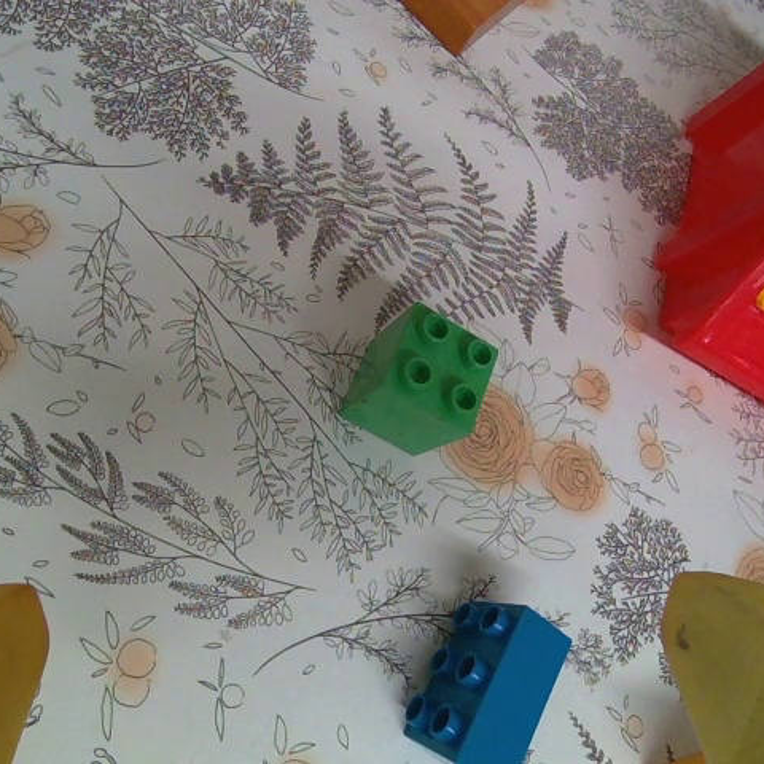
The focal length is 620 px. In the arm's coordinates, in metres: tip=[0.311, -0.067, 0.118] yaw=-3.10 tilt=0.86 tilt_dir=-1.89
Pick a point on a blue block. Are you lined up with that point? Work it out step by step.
Blue block: at (475, 715)
Where the gripper would land, going straight down: (223, 604)
Offset right in the picture ≈ 0.065 m
Offset up in the picture ≈ -0.030 m
Picture right, in the arm's axes = (cos(yaw), sin(yaw)) = (cos(-3.10), sin(-3.10)) = (-0.999, -0.042)
Picture up, in the arm's axes = (-sin(yaw), cos(yaw)) = (0.042, -0.999)
Move = offset right × picture right + offset up × picture up = 0.065 × (-0.999, -0.042) + (-0.030) × (0.042, -0.999) = (-0.066, 0.027) m
Target = tip + move = (0.311, -0.067) + (-0.066, 0.027) = (0.245, -0.040) m
Distance to move = √((-0.066)² + 0.027²) = 0.071 m
Lined up (within 0.02 m)? 0.071 ≥ 0.02, so no
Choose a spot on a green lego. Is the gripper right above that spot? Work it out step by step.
Green lego: at (419, 385)
Where the gripper would land, going straight down: (223, 604)
Offset right in the picture ≈ 0.045 m
Offset up in the picture ≈ 0.059 m
Picture right, in the arm's axes = (cos(yaw), sin(yaw)) = (cos(-3.10), sin(-3.10)) = (-0.999, -0.042)
Picture up, in the arm's axes = (-sin(yaw), cos(yaw)) = (0.042, -0.999)
Move = offset right × picture right + offset up × picture up = 0.045 × (-0.999, -0.042) + 0.059 × (0.042, -0.999) = (-0.042, -0.061) m
Target = tip + move = (0.311, -0.067) + (-0.042, -0.061) = (0.269, -0.128) m
Distance to move = √((-0.042)² + (-0.061)²) = 0.074 m
Lined up (within 0.02 m)? 0.074 ≥ 0.02, so no
